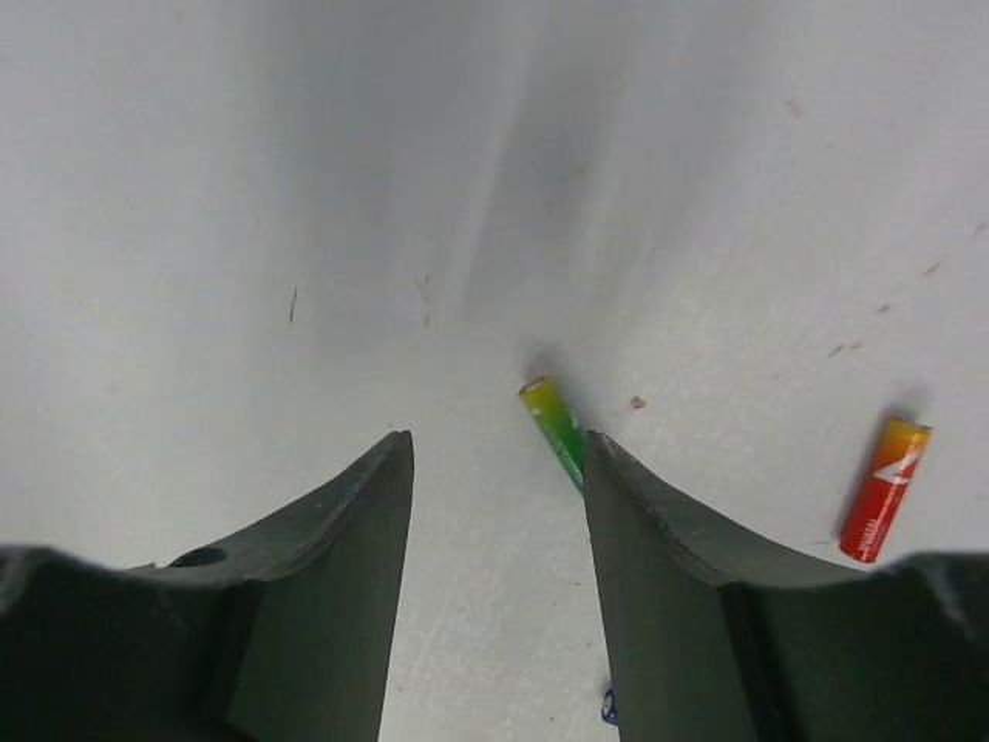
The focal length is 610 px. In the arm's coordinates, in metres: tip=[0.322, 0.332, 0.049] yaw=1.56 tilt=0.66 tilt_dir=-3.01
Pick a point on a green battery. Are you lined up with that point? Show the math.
Green battery: at (541, 394)
Where the gripper would land if lowered vertically: (508, 406)
Offset right in the picture ≈ 0.009 m
Offset up in the picture ≈ 0.004 m
Picture right, in the arm's axes = (cos(yaw), sin(yaw)) = (cos(1.56), sin(1.56)) = (0.011, 1.000)
Picture up, in the arm's axes = (-sin(yaw), cos(yaw)) = (-1.000, 0.011)
Move = offset right · picture right + offset up · picture up = 0.009 · (0.011, 1.000) + 0.004 · (-1.000, 0.011) = (-0.004, 0.009) m
Target = tip + move = (0.322, 0.332) + (-0.004, 0.009) = (0.318, 0.341) m
Length of the move = √((-0.004)² + 0.009²) = 0.010 m
Lined up (within 0.02 m)? 0.010 < 0.02, so yes
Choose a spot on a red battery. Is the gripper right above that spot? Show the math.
Red battery: at (901, 447)
Where the gripper would land if lowered vertically: (508, 406)
Offset right in the picture ≈ 0.109 m
Offset up in the picture ≈ -0.007 m
Picture right, in the arm's axes = (cos(yaw), sin(yaw)) = (cos(1.56), sin(1.56)) = (0.011, 1.000)
Picture up, in the arm's axes = (-sin(yaw), cos(yaw)) = (-1.000, 0.011)
Move = offset right · picture right + offset up · picture up = 0.109 · (0.011, 1.000) + (-0.007) · (-1.000, 0.011) = (0.008, 0.109) m
Target = tip + move = (0.322, 0.332) + (0.008, 0.109) = (0.330, 0.441) m
Length of the move = √(0.008² + 0.109²) = 0.109 m
Lined up (within 0.02 m)? 0.109 ≥ 0.02, so no
